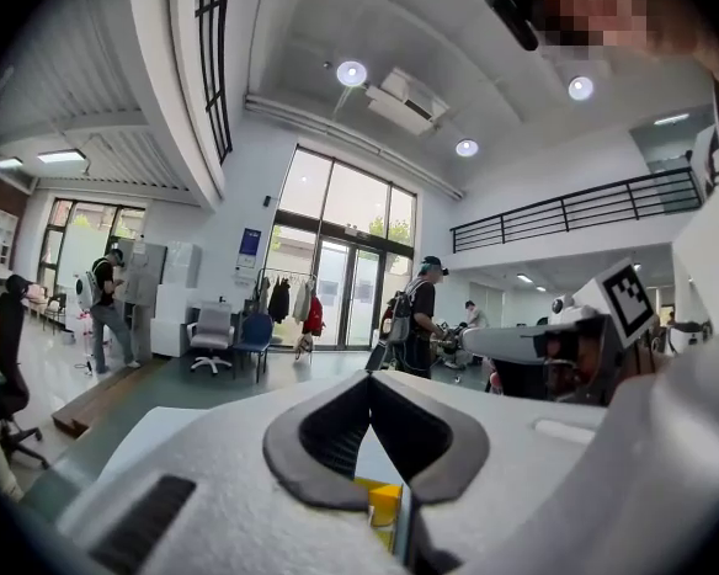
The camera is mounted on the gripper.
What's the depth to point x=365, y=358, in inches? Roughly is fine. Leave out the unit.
147

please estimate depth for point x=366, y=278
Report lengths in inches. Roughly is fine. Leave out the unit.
169

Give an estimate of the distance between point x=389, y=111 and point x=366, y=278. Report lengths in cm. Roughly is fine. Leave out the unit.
373

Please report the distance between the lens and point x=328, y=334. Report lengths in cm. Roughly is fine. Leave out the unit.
386

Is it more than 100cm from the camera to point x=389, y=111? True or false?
true

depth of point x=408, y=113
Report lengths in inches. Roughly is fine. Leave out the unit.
113

